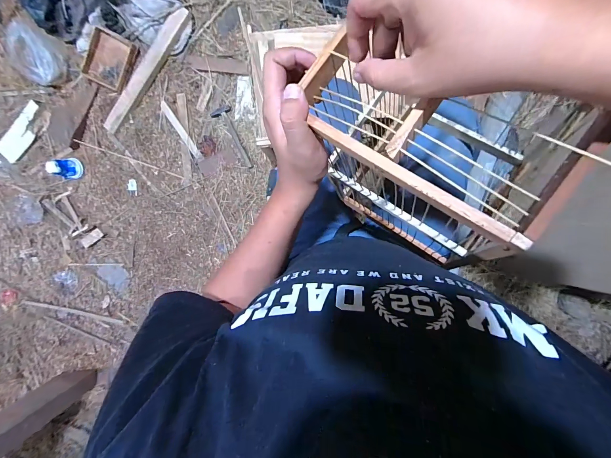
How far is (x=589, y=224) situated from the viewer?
0.740 meters

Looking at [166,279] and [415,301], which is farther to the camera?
[166,279]

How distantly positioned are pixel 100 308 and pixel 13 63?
0.823 m

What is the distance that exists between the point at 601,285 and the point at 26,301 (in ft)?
5.828

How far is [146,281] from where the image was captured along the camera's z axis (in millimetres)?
999

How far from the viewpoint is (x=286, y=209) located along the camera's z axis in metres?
0.329

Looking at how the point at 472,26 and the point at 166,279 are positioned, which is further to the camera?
the point at 166,279

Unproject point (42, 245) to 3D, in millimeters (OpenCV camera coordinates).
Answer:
(-917, 56, 999)

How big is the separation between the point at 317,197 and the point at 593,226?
74.2 cm

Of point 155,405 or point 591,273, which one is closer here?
point 155,405

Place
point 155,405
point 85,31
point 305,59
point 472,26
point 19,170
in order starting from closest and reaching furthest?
point 472,26
point 155,405
point 305,59
point 85,31
point 19,170

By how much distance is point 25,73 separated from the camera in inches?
35.54

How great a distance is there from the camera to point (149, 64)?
933 millimetres

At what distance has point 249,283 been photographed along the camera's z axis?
388 millimetres

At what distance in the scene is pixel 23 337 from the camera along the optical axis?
3.231 feet

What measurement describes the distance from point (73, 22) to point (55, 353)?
108.9 cm

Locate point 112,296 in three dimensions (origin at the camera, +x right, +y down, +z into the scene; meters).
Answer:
(-0.674, 0.238, 1.001)

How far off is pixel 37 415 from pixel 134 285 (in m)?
0.418

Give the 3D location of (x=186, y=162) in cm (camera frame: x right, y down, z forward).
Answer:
(-40.6, -22.8, 97.9)

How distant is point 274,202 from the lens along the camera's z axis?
13.07 inches

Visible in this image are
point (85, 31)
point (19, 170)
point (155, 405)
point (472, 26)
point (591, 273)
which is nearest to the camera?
point (472, 26)

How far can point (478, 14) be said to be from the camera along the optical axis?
15.1 centimetres

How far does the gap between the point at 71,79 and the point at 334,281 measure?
1.170 meters
